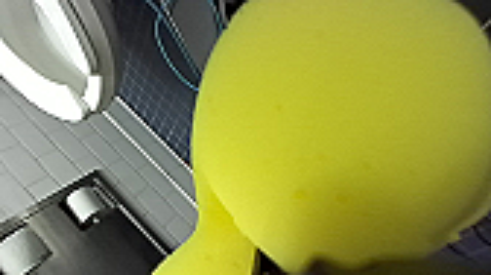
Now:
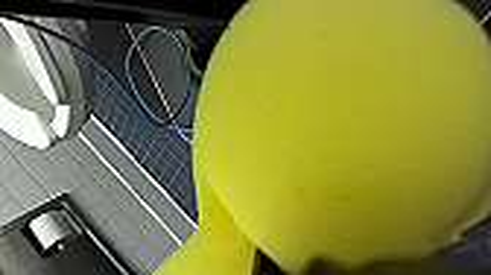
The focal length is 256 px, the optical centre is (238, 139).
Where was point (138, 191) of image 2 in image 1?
[164, 168]
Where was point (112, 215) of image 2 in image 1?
[141, 191]
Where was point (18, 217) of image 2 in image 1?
[53, 194]
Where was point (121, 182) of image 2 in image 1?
[147, 160]
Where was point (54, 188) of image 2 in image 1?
[85, 165]
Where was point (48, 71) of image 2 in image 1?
[79, 39]
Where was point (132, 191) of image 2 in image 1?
[159, 168]
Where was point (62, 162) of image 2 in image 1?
[91, 141]
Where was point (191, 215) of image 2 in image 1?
hidden
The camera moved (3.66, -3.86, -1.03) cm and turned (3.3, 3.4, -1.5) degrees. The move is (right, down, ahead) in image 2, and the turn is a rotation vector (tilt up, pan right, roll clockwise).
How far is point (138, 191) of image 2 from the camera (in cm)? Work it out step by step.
Match in image 1: (164, 168)
Lens distortion: small
Corrected for the turn = (164, 168) rotated by (-3.3, -3.4, 1.5) degrees = (146, 182)
Shift in y = 182 − 191 = -9 px, too small to triangulate
Depth ≈ 100.5 cm
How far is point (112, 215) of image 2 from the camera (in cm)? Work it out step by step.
Match in image 1: (141, 191)
Lens distortion: small
Corrected for the turn = (141, 191) rotated by (-3.3, -3.4, 1.5) degrees = (120, 205)
Shift in y = 205 − 215 = -10 px
Pixels from centre = 205 − 139 = 66 px
Depth = (focal length × move down − pixels from centre × move ahead) / shift = (256 × (-3.86) − 66 × (-1.03)) / (-10) = (-988.16 − (-67.98)) / (-10) = -920.18 / (-10) = 92.0 cm
